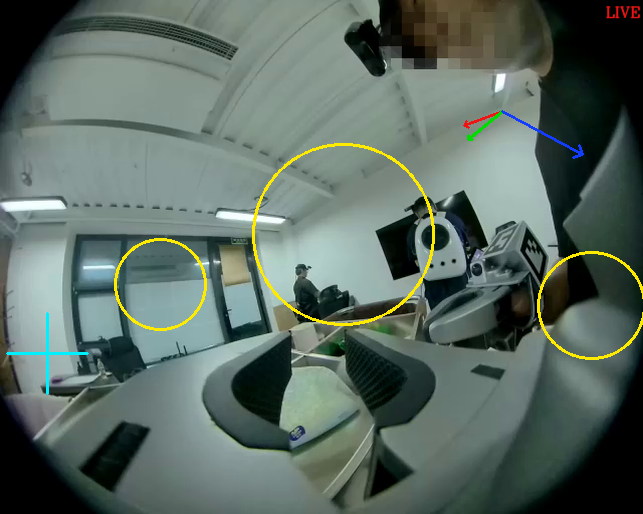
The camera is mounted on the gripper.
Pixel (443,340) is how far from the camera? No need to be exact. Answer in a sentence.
In camera coordinates, pixel (443,340) has a depth of 0.1 m.

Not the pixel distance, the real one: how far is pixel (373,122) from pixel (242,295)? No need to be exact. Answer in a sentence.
Pixel (373,122) and pixel (242,295) are 3.7 m apart.

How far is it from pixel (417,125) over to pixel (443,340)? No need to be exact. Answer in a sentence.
The distance from pixel (417,125) to pixel (443,340) is 2.8 m.

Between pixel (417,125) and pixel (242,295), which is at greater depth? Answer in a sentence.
Between pixel (417,125) and pixel (242,295), the object deeper in the scene is pixel (242,295).

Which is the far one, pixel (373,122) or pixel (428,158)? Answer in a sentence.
Between pixel (373,122) and pixel (428,158), the object deeper in the scene is pixel (428,158).

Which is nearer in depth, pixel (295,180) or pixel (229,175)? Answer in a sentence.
In the comparison between pixel (295,180) and pixel (229,175), the closer to the camera is pixel (229,175).

